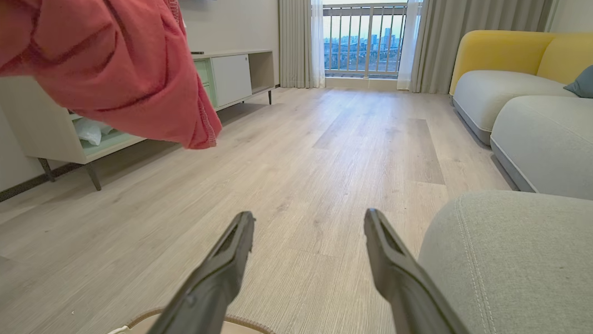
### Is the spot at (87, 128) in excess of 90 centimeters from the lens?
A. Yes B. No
A.

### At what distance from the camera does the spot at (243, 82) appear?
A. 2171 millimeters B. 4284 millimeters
A.

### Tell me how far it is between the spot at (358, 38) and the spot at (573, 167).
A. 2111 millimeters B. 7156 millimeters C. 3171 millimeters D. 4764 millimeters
C.

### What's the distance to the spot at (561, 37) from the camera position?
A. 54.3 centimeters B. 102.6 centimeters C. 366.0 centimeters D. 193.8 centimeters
D.

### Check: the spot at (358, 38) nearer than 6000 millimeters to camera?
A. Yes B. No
A.

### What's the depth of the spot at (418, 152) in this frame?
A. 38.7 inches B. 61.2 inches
B.

